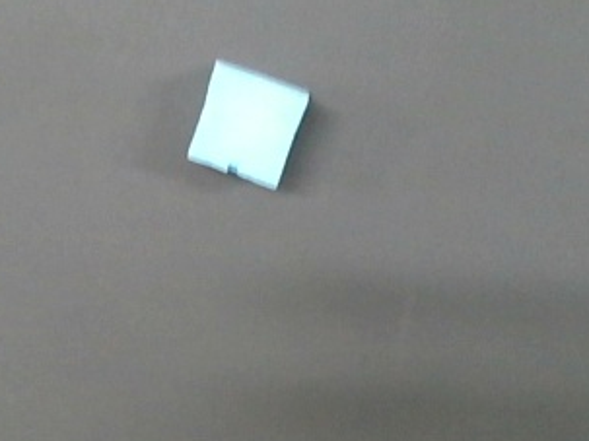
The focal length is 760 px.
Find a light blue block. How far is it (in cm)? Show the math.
Location: (251, 113)
Opposite edges: (229, 172), (263, 77)
Size in the image = √((263 − 229)² + (172 − 77)²) = 101 px
True size ≈ 6.1 cm
Distance from the camera = focal length × true size ÷ size in the image = 760 × 6.1 ÷ 101 = 45.9 cm
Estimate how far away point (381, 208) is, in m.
0.534
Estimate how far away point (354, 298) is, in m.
0.556
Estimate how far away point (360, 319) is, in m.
0.561
